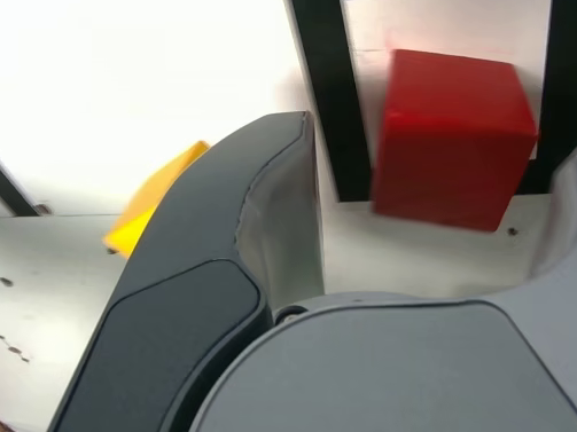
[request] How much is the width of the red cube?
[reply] 40 millimeters.
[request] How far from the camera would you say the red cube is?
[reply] 120 millimeters.
